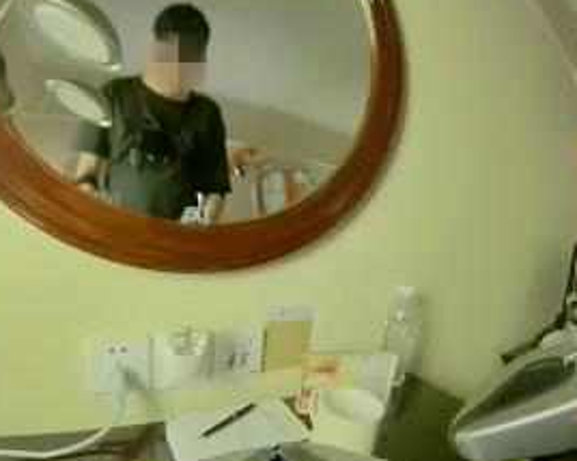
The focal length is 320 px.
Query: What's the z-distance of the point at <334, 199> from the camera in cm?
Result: 56.4
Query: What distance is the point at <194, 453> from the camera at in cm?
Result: 35.6
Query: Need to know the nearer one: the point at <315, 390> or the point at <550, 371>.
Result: point at <550, 371>
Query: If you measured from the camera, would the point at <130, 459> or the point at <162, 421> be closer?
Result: point at <130, 459>
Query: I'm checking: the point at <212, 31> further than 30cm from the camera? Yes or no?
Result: yes
